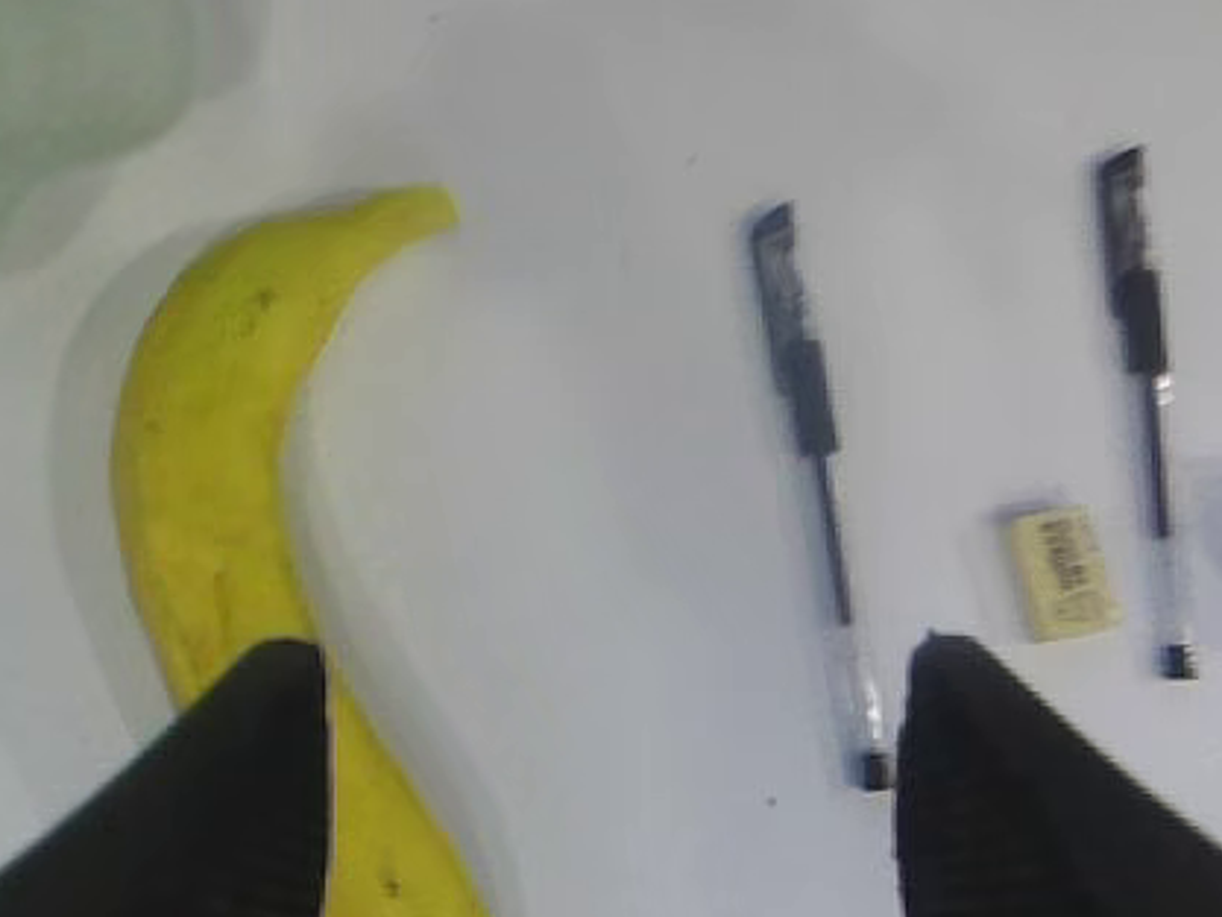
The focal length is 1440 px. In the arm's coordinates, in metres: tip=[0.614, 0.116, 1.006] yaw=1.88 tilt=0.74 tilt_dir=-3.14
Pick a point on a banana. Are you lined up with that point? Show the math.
Banana: at (241, 329)
Going straight down, the gripper lands at: (361, 807)
Offset right in the image: about -0.032 m
Offset up in the image: about 0.095 m
Image right, in the arm's axes = (cos(yaw), sin(yaw)) = (cos(1.88), sin(1.88)) = (-0.304, 0.953)
Image up, in the arm's axes = (-sin(yaw), cos(yaw)) = (-0.953, -0.304)
Move = offset right * image right + offset up * image up = -0.032 * (-0.304, 0.953) + 0.095 * (-0.953, -0.304) = (-0.081, -0.059) m
Target = tip + move = (0.614, 0.116) + (-0.081, -0.059) = (0.533, 0.057) m
Distance to move = sqrt((-0.081)^2 + (-0.059)^2) = 0.100 m
Lined up (within 0.02 m)? 0.100 >= 0.02, so no
